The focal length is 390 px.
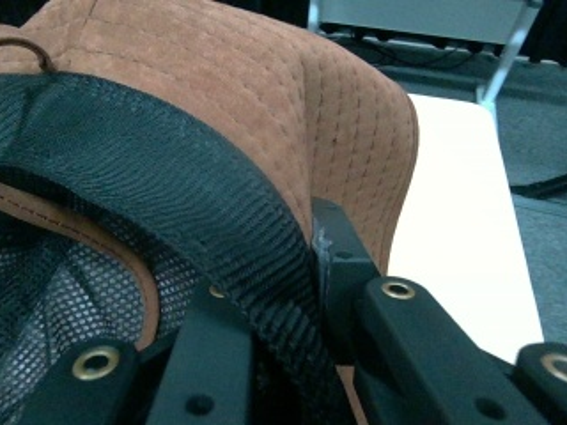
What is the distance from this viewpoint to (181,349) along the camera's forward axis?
60 mm

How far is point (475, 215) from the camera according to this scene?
0.34 metres

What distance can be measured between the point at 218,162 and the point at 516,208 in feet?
4.50

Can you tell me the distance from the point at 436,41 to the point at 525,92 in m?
0.47

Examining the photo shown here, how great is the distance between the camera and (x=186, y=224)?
0.237ft

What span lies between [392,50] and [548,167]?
3.152ft

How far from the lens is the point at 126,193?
73 mm

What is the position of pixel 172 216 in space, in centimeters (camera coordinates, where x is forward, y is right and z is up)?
(7.2, -2.1, -0.1)

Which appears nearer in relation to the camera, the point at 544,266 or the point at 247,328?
the point at 247,328

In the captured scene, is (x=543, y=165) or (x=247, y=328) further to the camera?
(x=543, y=165)

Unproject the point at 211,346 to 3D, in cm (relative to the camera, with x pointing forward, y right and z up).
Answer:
(6.1, -1.2, -2.2)

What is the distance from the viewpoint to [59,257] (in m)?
0.13

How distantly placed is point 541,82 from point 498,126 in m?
0.54

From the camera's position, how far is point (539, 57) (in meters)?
1.98

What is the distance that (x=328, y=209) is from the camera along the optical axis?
0.352 feet

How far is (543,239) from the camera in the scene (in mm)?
1159

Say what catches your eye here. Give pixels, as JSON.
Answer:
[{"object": "mesh band", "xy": [169, 197]}, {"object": "suede brim", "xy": [248, 91]}]

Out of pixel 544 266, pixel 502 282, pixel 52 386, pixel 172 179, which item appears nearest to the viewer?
pixel 52 386
